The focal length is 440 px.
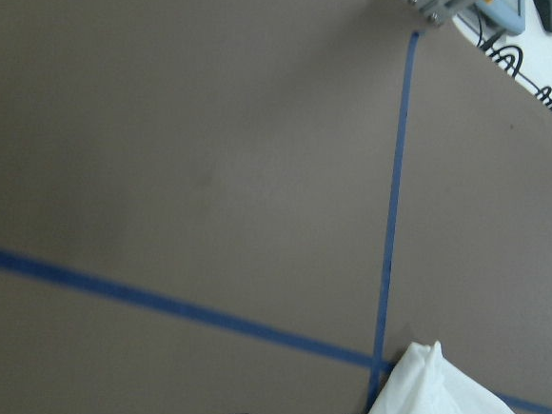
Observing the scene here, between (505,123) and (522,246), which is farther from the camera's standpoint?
(505,123)

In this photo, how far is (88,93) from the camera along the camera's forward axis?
259 millimetres

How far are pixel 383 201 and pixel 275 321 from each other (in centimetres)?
15.1

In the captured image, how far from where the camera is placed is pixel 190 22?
31.1cm

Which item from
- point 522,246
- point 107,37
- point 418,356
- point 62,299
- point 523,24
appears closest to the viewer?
point 62,299

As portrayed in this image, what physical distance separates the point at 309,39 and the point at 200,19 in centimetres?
10.3

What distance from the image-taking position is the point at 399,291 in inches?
14.63

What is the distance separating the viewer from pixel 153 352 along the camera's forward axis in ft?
0.823

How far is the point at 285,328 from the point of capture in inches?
11.91

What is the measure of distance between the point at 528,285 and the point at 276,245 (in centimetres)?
32.8

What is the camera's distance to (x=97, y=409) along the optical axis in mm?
229

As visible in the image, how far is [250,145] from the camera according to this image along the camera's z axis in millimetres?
318

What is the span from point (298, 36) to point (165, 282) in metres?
0.231

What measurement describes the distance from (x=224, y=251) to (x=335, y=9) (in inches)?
10.02

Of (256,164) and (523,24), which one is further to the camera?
(523,24)

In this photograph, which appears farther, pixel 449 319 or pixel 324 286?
pixel 449 319

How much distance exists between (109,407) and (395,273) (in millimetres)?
240

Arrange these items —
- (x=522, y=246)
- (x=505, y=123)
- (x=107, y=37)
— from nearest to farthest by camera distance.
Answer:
(x=107, y=37) → (x=522, y=246) → (x=505, y=123)

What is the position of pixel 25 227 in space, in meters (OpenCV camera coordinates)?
(-0.129, 0.011, 0.226)

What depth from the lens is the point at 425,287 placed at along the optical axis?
0.392 metres

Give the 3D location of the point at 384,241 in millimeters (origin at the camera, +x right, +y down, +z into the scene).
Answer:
(91, 29, 375)

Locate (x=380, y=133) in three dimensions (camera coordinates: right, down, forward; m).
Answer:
(0.094, -0.066, 0.402)

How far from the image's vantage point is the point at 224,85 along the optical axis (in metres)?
0.316
